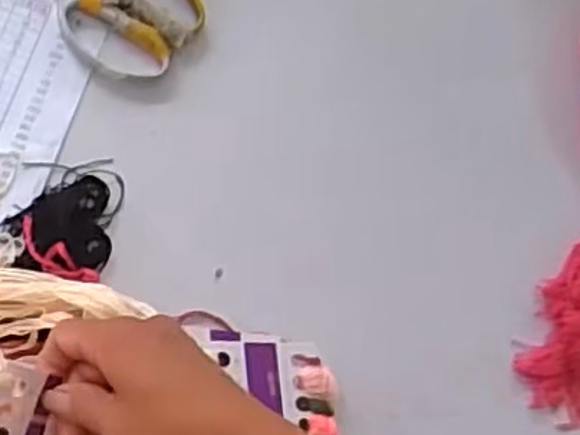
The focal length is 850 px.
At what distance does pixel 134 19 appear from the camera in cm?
60.6

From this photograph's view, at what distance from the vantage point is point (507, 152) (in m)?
0.685

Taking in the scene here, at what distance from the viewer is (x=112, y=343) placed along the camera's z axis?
44.2cm

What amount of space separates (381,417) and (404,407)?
1.7 centimetres

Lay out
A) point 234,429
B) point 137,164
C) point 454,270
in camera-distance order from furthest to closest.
point 454,270
point 137,164
point 234,429

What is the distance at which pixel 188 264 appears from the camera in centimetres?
60.5

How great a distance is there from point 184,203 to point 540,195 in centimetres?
25.2

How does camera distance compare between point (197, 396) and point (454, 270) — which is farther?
point (454, 270)

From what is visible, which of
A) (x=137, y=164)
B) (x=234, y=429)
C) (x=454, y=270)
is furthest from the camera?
(x=454, y=270)

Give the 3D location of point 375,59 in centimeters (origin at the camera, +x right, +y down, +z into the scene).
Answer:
(5.8, -11.8, 66.9)

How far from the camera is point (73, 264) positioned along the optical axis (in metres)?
0.548

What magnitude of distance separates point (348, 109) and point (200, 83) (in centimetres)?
11.1

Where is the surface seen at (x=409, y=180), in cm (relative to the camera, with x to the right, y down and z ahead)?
(7.9, -2.8, 66.8)

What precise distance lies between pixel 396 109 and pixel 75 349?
0.327m

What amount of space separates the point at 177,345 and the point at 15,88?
254mm

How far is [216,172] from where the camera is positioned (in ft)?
2.058

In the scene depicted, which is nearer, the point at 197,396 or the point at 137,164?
the point at 197,396

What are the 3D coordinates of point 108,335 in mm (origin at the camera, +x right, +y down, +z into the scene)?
(-95, 63, 447)

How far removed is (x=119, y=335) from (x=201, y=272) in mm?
166

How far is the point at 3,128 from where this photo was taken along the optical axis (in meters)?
0.571

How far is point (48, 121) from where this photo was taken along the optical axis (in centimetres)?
58.3

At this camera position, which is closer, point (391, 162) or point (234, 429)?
point (234, 429)

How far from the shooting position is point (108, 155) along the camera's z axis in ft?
1.948
